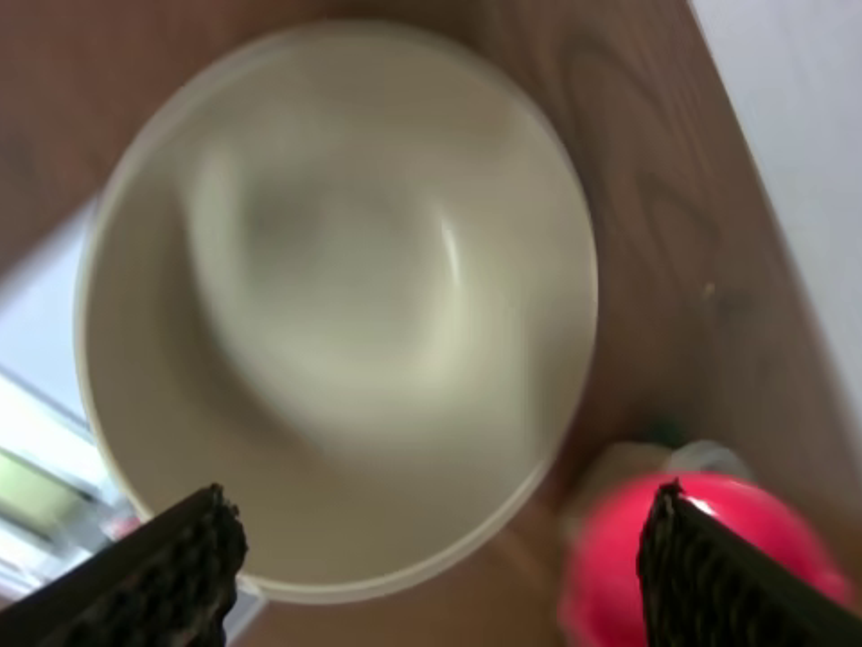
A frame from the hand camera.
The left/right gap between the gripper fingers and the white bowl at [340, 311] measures 4 centimeters left.
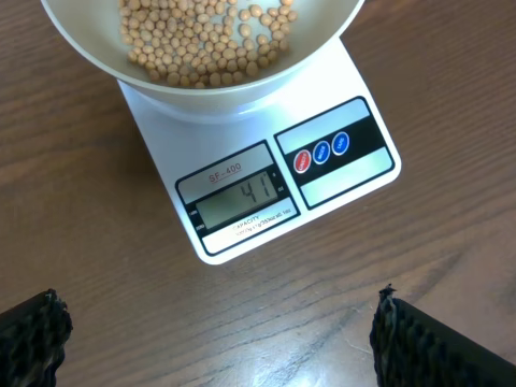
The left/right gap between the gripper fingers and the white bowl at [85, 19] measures 8 centimeters left.
